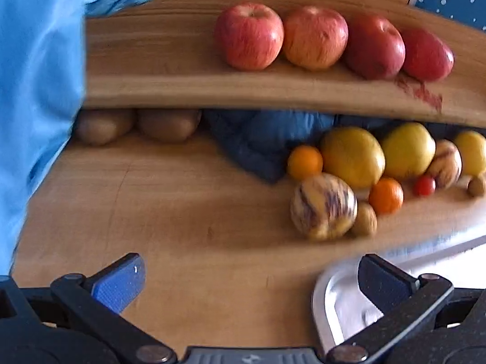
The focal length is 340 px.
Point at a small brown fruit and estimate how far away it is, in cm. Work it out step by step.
Location: (365, 224)
Edges: (361, 236), (370, 205)
Size in pixels = sqrt((370 - 361)^2 + (236 - 205)^2) = 32 px
True size: about 2.7 cm
Depth = focal length * true size / size in pixels = 340 * 2.7 / 32 = 28.7 cm
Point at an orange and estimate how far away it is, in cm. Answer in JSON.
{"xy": [388, 195], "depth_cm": 28.7}
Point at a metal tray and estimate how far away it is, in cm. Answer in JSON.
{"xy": [470, 262], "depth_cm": 27.8}
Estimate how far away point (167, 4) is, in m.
0.29
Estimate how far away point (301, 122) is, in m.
0.30
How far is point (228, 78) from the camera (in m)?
0.28
